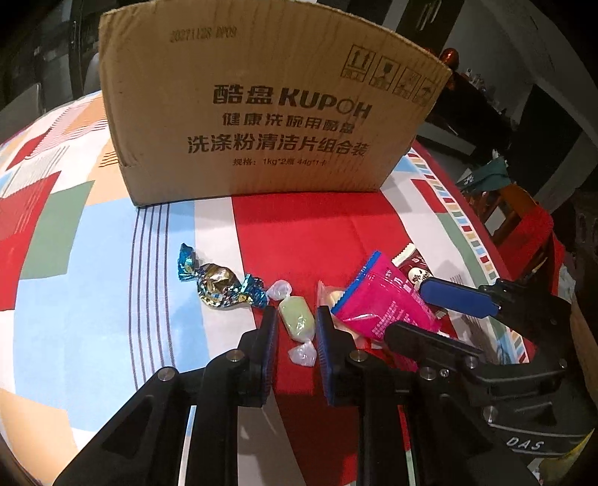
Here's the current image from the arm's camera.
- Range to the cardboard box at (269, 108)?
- 4.6 in
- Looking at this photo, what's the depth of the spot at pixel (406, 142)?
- 6.5 in
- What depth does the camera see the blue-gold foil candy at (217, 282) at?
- 4.8 in
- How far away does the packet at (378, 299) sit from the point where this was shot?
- 5.0 in
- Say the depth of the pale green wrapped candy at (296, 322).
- 4.9 in
